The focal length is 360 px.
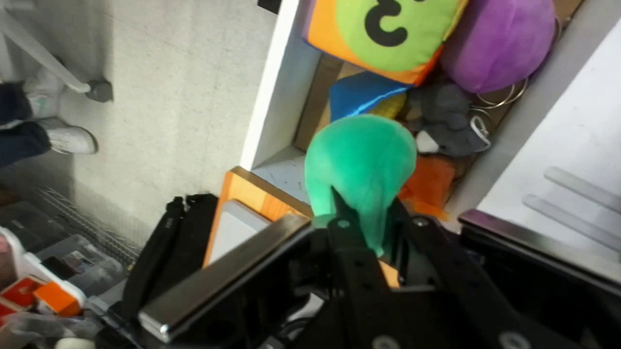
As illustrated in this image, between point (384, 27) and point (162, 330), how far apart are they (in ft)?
0.604

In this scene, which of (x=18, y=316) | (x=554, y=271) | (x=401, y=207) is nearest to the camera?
(x=554, y=271)

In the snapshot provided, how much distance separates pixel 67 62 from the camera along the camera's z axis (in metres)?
1.190

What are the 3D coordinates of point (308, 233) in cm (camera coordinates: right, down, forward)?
(0.0, 2.0, 12.2)

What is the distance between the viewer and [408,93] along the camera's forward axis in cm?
25.7

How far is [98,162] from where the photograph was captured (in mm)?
1324

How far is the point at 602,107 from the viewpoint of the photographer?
0.170m

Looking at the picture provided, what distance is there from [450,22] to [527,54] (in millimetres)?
58

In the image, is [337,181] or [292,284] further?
[337,181]

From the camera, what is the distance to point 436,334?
0.083m

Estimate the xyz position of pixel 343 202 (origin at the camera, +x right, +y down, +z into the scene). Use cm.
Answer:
(1.4, 1.1, 14.8)

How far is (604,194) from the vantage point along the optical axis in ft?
0.591

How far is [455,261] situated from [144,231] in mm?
1423

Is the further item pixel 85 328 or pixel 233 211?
pixel 85 328

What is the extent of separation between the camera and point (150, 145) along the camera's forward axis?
1165 millimetres

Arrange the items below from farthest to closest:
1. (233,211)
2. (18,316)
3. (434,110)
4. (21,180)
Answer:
(21,180), (18,316), (233,211), (434,110)

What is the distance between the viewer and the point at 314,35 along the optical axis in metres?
0.214

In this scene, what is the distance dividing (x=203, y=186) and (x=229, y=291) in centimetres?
107.8

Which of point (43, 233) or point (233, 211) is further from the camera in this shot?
point (43, 233)

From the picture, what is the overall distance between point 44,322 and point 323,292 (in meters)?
1.191

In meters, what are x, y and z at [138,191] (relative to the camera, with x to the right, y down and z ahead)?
(-0.613, 0.057, 1.280)

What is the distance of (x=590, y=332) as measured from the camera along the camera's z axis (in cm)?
9.3

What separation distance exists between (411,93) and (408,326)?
206 millimetres
